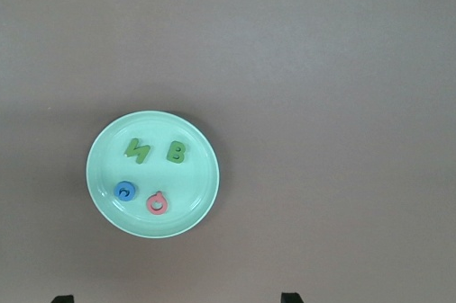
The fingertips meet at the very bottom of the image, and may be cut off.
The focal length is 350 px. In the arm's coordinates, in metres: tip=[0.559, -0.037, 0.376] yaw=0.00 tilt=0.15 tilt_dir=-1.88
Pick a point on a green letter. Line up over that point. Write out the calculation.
Green letter: at (133, 149)
Where the gripper would land: (202, 148)
Error right in the picture: about -0.104 m
Error up in the picture: about -0.002 m
Picture right, in the arm's axes = (cos(yaw), sin(yaw)) = (cos(0.00), sin(0.00)) = (1.000, 0.000)
Picture up, in the arm's axes = (-sin(yaw), cos(yaw)) = (0.000, 1.000)
Move = error right * picture right + error up * picture up = -0.104 * (1.000, 0.000) + (-0.002) * (0.000, 1.000) = (-0.104, -0.002) m
New position = tip + move = (0.559, -0.037) + (-0.104, -0.002) = (0.455, -0.039) m
Length of the move = sqrt((-0.104)^2 + (-0.002)^2) = 0.104 m
Lined up to begin with (within 0.02 m)? 0.104 >= 0.02, so no
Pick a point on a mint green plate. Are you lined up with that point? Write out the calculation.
Mint green plate: at (184, 172)
Where the gripper would land: (202, 148)
Error right in the picture: about -0.029 m
Error up in the picture: about -0.039 m
Picture right, in the arm's axes = (cos(yaw), sin(yaw)) = (cos(0.00), sin(0.00)) = (1.000, 0.000)
Picture up, in the arm's axes = (-sin(yaw), cos(yaw)) = (0.000, 1.000)
Move = error right * picture right + error up * picture up = -0.029 * (1.000, 0.000) + (-0.039) * (0.000, 1.000) = (-0.029, -0.039) m
New position = tip + move = (0.559, -0.037) + (-0.029, -0.039) = (0.530, -0.076) m
Length of the move = sqrt((-0.029)^2 + (-0.039)^2) = 0.049 m
Lined up (within 0.02 m)? 0.049 >= 0.02, so no
